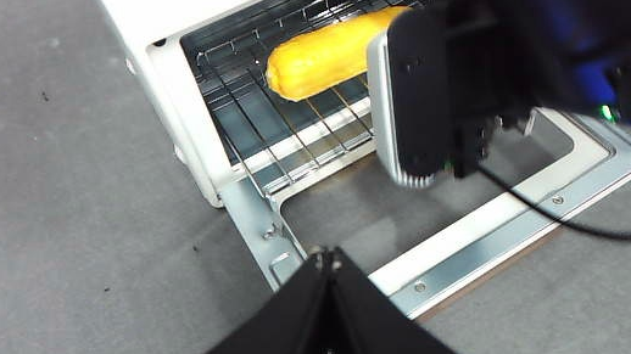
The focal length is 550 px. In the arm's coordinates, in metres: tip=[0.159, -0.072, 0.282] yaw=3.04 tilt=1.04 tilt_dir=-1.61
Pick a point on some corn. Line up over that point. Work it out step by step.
Corn: pixel (325, 62)
Spot straight below the gripper: below the image
Error right in the image: about -0.018 m
Error up in the image: about 0.234 m
Image right, in the arm's axes = (cos(yaw), sin(yaw)) = (cos(3.04), sin(3.04)) = (-0.995, 0.101)
Image up, in the arm's axes = (-sin(yaw), cos(yaw)) = (-0.101, -0.995)
Move = error right * image right + error up * image up = -0.018 * (-0.995, 0.101) + 0.234 * (-0.101, -0.995) = (-0.006, -0.235) m
Goal = tip + move = (0.159, -0.072) + (-0.006, -0.235) = (0.153, -0.307) m
Distance to move = sqrt((-0.006)^2 + (-0.235)^2) = 0.235 m
Lined up before moving (within 0.02 m)? 0.235 >= 0.02, so no
